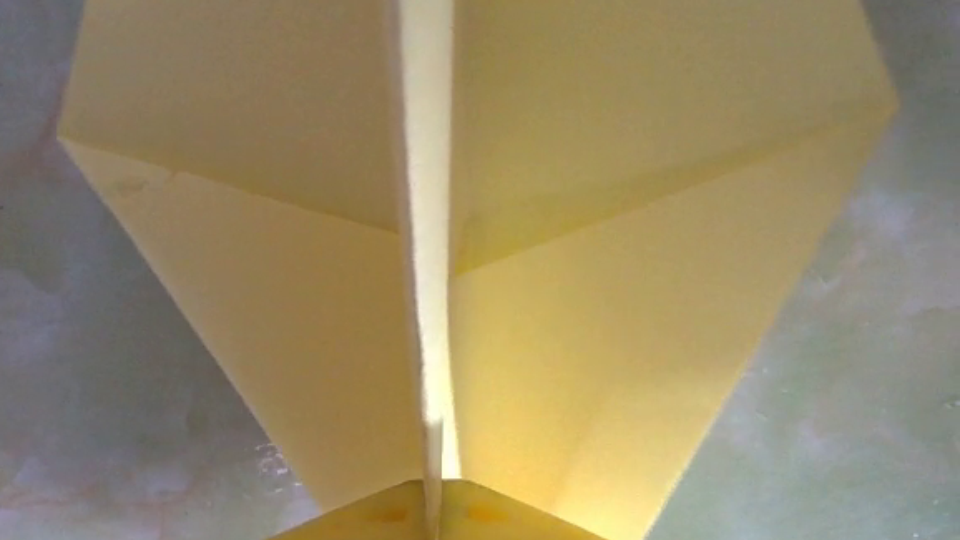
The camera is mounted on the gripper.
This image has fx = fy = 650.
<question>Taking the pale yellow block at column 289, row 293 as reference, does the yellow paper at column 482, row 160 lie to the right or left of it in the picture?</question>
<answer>Right.</answer>
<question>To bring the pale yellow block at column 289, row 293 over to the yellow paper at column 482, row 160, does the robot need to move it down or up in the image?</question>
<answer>Up.</answer>
